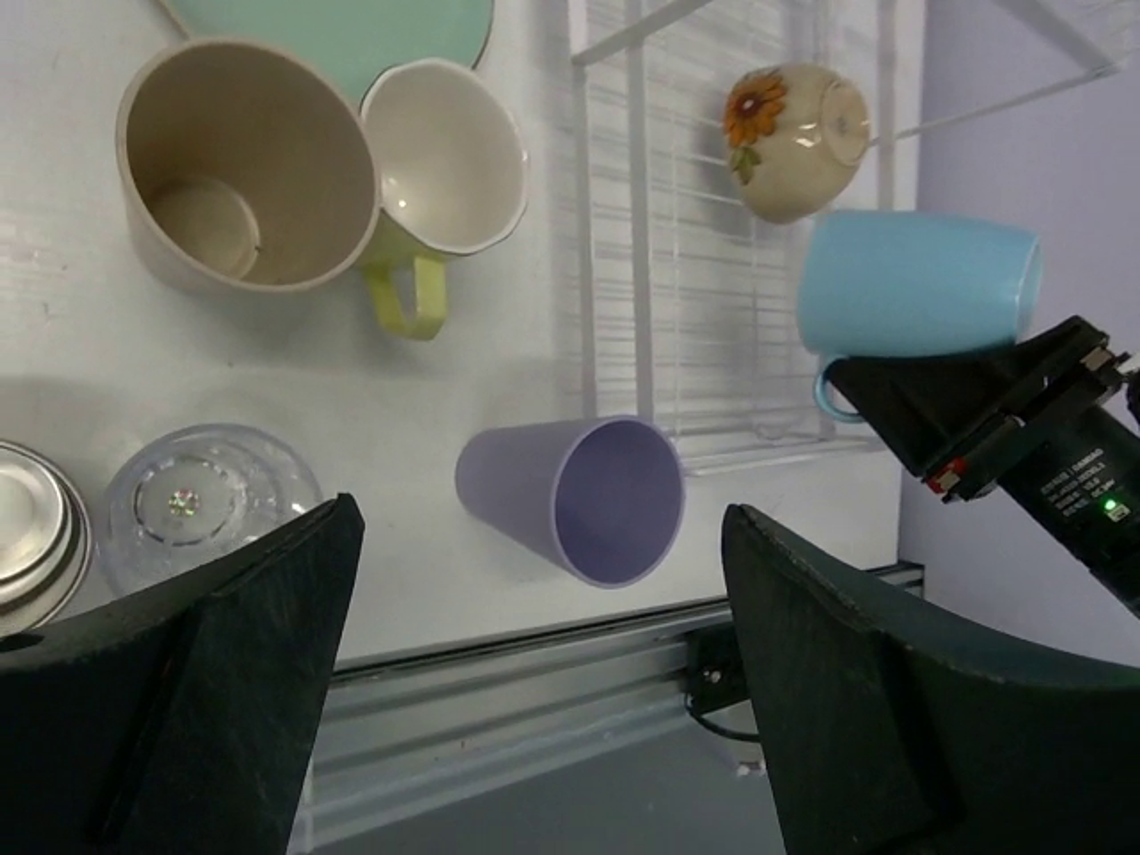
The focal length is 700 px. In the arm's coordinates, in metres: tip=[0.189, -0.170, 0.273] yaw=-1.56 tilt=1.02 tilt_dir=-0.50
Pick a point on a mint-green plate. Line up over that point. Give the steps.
Mint-green plate: pixel (353, 40)
Going straight down, the gripper lands at: (240, 448)
Error right in the picture: about 0.058 m
Error up in the picture: about 0.222 m
Picture right, in the arm's axes = (cos(yaw), sin(yaw)) = (cos(-1.56), sin(-1.56)) = (0.011, -1.000)
Picture up, in the arm's axes = (-sin(yaw), cos(yaw)) = (1.000, 0.011)
Move = error right * picture right + error up * picture up = 0.058 * (0.011, -1.000) + 0.222 * (1.000, 0.011) = (0.223, -0.056) m
Target = tip + move = (0.189, -0.170) + (0.223, -0.056) = (0.412, -0.226) m
Length of the move = sqrt(0.223^2 + (-0.056)^2) = 0.230 m
Lined up already (within 0.02 m)? 0.230 >= 0.02, so no
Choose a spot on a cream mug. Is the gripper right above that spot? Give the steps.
Cream mug: pixel (449, 152)
Going straight down, the gripper lands at: (240, 448)
Error right in the picture: about 0.078 m
Error up in the picture: about 0.144 m
Picture right, in the arm's axes = (cos(yaw), sin(yaw)) = (cos(-1.56), sin(-1.56)) = (0.011, -1.000)
Picture up, in the arm's axes = (-sin(yaw), cos(yaw)) = (1.000, 0.011)
Move = error right * picture right + error up * picture up = 0.078 * (0.011, -1.000) + 0.144 * (1.000, 0.011) = (0.145, -0.076) m
Target = tip + move = (0.189, -0.170) + (0.145, -0.076) = (0.334, -0.246) m
Length of the move = sqrt(0.145^2 + (-0.076)^2) = 0.164 m
Lined up (within 0.02 m)? 0.164 >= 0.02, so no
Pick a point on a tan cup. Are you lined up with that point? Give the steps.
Tan cup: pixel (246, 173)
Going straight down, the gripper lands at: (240, 448)
Error right in the picture: about -0.002 m
Error up in the picture: about 0.132 m
Picture right, in the arm's axes = (cos(yaw), sin(yaw)) = (cos(-1.56), sin(-1.56)) = (0.011, -1.000)
Picture up, in the arm's axes = (-sin(yaw), cos(yaw)) = (1.000, 0.011)
Move = error right * picture right + error up * picture up = -0.002 * (0.011, -1.000) + 0.132 * (1.000, 0.011) = (0.132, 0.003) m
Target = tip + move = (0.189, -0.170) + (0.132, 0.003) = (0.321, -0.167) m
Length of the move = sqrt(0.132^2 + 0.003^2) = 0.132 m
Lined up (within 0.02 m)? 0.132 >= 0.02, so no
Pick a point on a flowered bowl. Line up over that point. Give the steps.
Flowered bowl: pixel (797, 125)
Going straight down, the gripper lands at: (240, 448)
Error right in the picture: about 0.332 m
Error up in the picture: about 0.216 m
Picture right, in the arm's axes = (cos(yaw), sin(yaw)) = (cos(-1.56), sin(-1.56)) = (0.011, -1.000)
Picture up, in the arm's axes = (-sin(yaw), cos(yaw)) = (1.000, 0.011)
Move = error right * picture right + error up * picture up = 0.332 * (0.011, -1.000) + 0.216 * (1.000, 0.011) = (0.220, -0.330) m
Target = tip + move = (0.189, -0.170) + (0.220, -0.330) = (0.409, -0.500) m
Length of the move = sqrt(0.220^2 + (-0.330)^2) = 0.397 m
Lined up already (within 0.02 m)? 0.397 >= 0.02, so no
